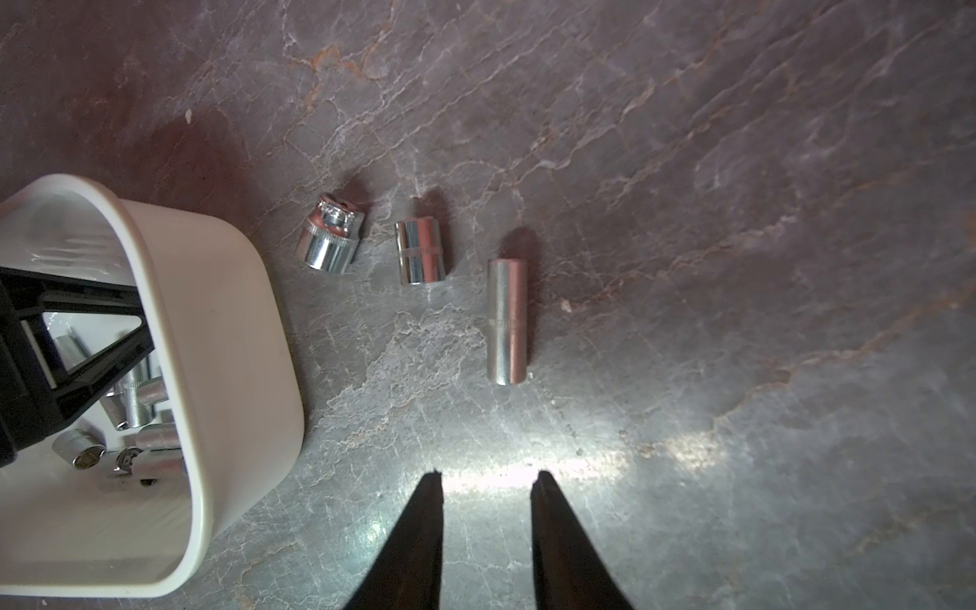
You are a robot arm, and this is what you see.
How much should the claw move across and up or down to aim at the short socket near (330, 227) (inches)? 3 inches left, 2 inches up.
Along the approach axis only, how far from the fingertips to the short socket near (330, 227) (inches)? 3 inches.
